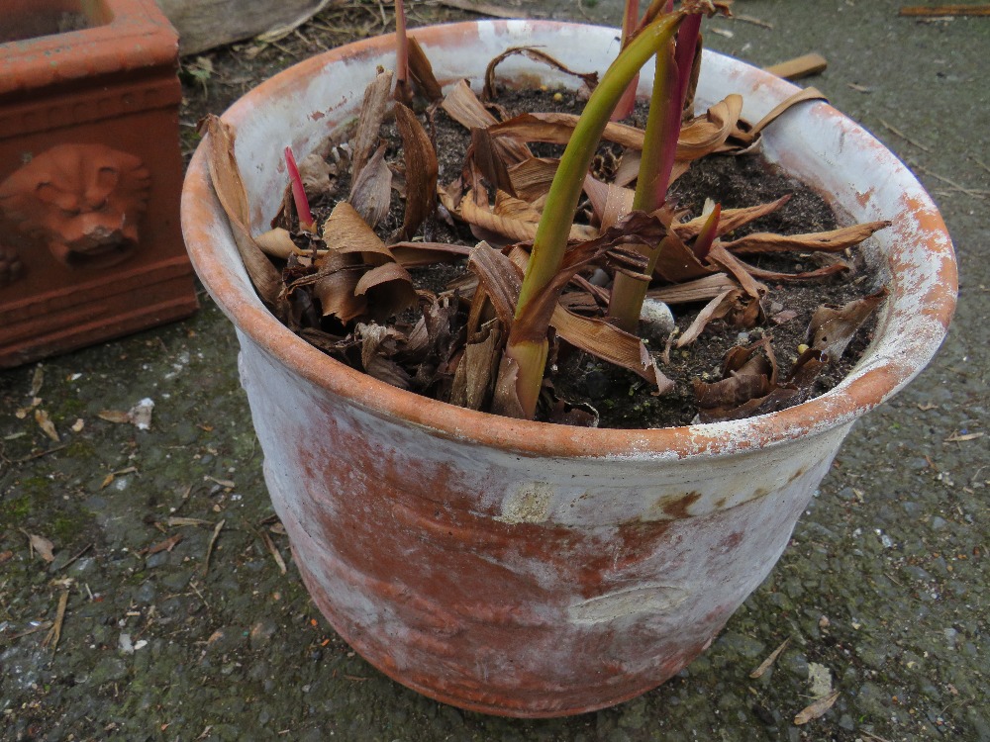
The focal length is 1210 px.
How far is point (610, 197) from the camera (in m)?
0.602
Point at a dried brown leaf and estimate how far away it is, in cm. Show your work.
Location: (238, 207)
Edge pixels: (208, 116), (269, 304)
Apparent size = √((269 - 208)² + (304 - 116)²) = 198 px
Actual size ≈ 9.5 cm
Distance = focal length · actual size / apparent size = 1210 · 9.5 / 198 = 58.1 cm
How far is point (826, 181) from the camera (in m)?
0.659
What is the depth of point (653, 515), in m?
0.524
